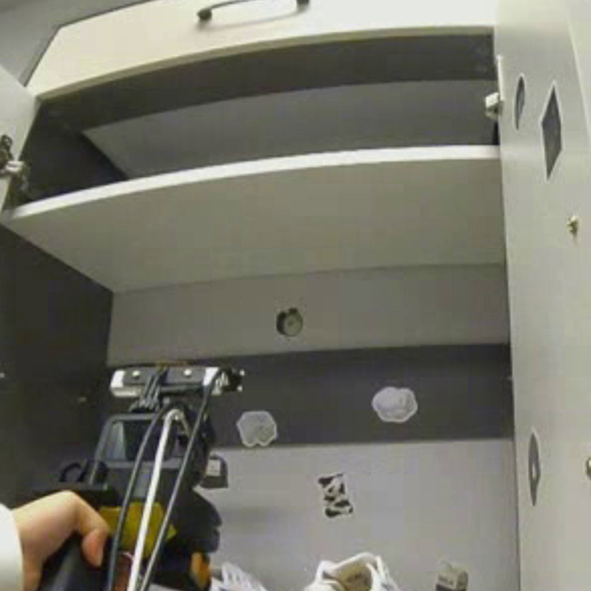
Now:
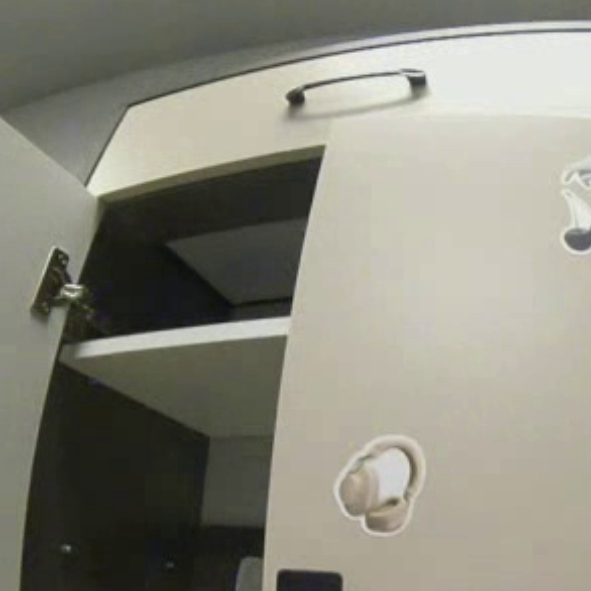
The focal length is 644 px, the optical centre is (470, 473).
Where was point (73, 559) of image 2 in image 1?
[7, 387]
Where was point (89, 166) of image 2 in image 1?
[27, 71]
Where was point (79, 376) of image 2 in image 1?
[13, 235]
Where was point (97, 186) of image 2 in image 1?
[34, 87]
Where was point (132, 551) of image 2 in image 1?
[52, 387]
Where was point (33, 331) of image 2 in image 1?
out of view
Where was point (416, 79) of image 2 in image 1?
out of view
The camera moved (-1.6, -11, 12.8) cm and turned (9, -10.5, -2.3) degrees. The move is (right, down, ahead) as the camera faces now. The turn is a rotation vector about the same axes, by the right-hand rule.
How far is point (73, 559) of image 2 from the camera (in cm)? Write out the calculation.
Match in image 1: (7, 387)
Lens distortion: too large to triangulate
Depth: about 47.3 cm
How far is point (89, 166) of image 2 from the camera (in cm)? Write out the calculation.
Match in image 1: (27, 71)
Lens distortion: too large to triangulate
Depth: about 46.7 cm
